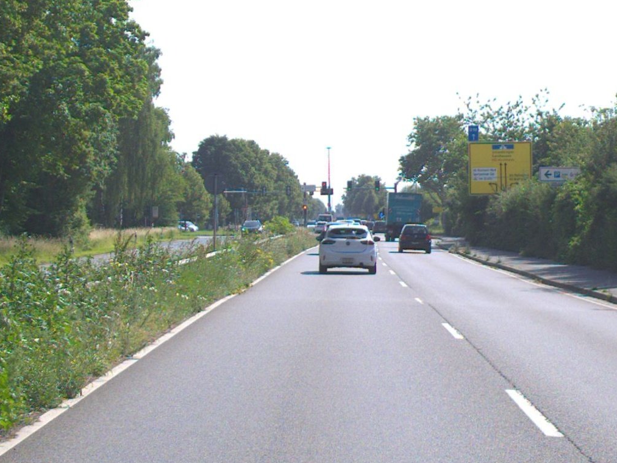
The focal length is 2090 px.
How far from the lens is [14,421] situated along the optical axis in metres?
14.5

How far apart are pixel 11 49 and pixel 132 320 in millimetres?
34566

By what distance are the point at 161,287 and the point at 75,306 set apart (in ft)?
28.7

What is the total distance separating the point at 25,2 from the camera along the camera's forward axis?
56.3 metres

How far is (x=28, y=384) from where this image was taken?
14.5m

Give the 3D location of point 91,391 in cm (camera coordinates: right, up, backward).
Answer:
(-181, -133, -1748)

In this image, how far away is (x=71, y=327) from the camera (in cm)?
1851

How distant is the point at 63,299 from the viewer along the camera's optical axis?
19.9m

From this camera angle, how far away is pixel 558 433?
1474 centimetres

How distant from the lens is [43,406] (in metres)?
15.8

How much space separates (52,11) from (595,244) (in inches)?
828

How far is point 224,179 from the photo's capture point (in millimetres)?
54312

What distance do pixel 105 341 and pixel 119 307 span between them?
3.03m

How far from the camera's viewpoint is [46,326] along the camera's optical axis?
57.1ft

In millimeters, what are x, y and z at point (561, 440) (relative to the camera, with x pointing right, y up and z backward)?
(1735, -1427, -14298)

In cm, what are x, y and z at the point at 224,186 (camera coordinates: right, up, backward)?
(-217, 116, -5432)
